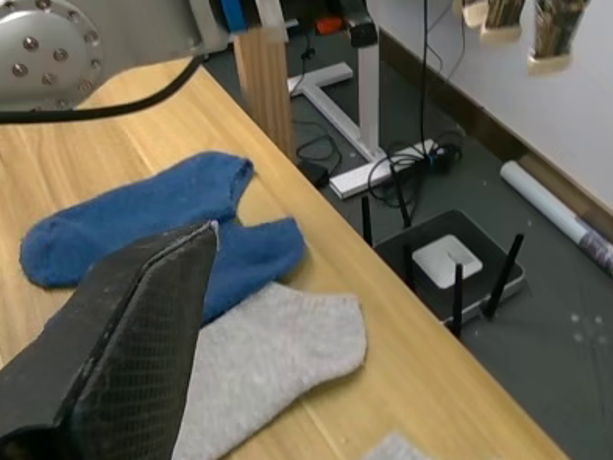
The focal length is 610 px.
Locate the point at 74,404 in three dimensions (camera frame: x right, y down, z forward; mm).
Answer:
(-23, 17, 65)

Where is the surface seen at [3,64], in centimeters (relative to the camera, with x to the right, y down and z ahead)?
(-12.7, -7.0, 26.6)

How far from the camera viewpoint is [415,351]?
44.2 cm

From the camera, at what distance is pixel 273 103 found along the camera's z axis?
65.0 cm

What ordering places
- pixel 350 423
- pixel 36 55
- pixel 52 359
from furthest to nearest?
pixel 350 423
pixel 36 55
pixel 52 359

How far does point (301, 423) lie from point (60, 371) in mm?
364

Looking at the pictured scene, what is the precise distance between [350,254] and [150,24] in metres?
0.274

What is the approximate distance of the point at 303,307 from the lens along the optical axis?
462 mm

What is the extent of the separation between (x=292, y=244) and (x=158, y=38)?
0.785ft

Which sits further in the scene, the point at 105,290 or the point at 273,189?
the point at 273,189

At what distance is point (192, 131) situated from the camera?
642 millimetres

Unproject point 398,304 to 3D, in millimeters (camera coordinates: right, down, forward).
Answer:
(71, 57, 472)

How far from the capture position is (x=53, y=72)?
0.903ft

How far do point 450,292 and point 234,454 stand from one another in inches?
36.55

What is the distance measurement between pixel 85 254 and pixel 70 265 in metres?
0.013

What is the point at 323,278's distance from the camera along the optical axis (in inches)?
19.42

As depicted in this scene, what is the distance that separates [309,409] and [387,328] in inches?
3.28

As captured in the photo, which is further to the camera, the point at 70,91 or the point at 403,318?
the point at 403,318

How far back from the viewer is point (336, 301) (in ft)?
1.524

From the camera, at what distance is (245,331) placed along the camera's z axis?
1.480 feet

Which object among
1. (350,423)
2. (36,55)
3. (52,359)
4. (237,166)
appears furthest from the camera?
(237,166)

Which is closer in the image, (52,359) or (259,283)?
(52,359)

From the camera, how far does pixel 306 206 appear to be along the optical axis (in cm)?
54.6
